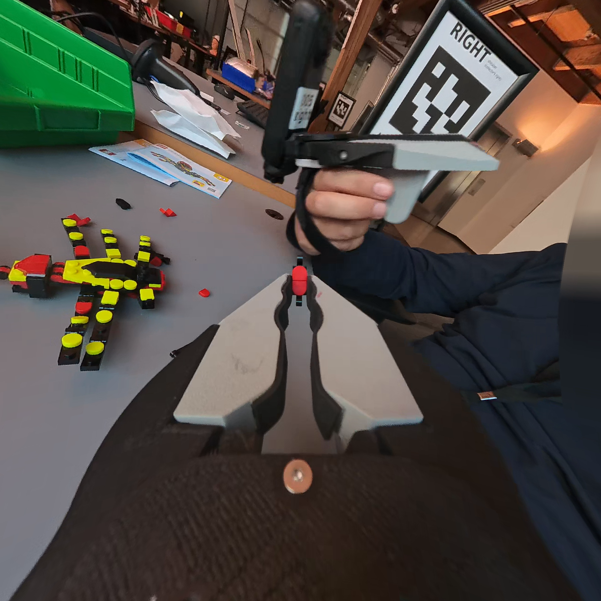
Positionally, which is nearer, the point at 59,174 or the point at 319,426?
the point at 319,426

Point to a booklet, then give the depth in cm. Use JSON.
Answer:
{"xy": [182, 169], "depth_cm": 41.0}

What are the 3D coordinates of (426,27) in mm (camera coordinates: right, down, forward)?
(254, -549, 507)

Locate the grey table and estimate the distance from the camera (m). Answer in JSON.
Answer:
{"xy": [211, 247], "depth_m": 0.295}

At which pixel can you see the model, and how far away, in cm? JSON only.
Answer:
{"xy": [94, 279], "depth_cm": 17.2}

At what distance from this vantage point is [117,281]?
179 mm

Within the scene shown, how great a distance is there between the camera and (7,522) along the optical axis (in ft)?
0.325

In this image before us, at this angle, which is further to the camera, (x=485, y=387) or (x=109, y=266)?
(x=485, y=387)

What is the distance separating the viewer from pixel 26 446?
116 mm

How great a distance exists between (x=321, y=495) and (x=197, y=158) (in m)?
0.540

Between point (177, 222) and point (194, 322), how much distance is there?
0.157 metres

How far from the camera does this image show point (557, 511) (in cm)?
20.4

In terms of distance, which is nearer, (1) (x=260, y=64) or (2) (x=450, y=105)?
(2) (x=450, y=105)

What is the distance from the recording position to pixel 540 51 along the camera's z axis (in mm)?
4069

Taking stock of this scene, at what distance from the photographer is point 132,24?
2861 mm

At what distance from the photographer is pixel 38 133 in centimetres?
27.5

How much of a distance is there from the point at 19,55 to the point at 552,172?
262.80 inches

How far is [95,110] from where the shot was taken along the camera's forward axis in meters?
0.310

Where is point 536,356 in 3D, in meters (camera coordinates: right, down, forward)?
(0.268, 0.063, 0.286)

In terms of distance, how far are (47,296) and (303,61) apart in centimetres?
25.0
